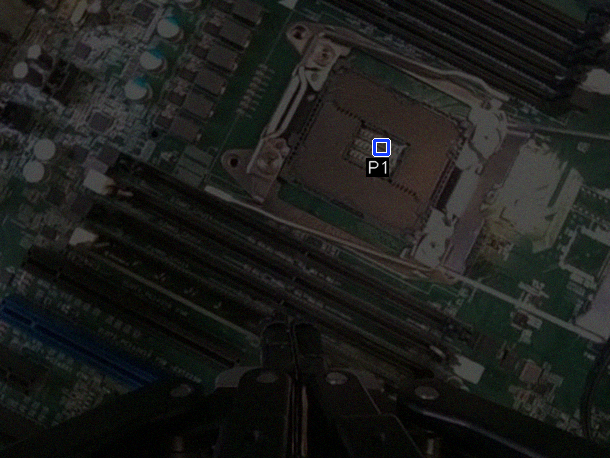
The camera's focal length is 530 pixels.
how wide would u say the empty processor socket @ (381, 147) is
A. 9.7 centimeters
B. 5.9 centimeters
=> B
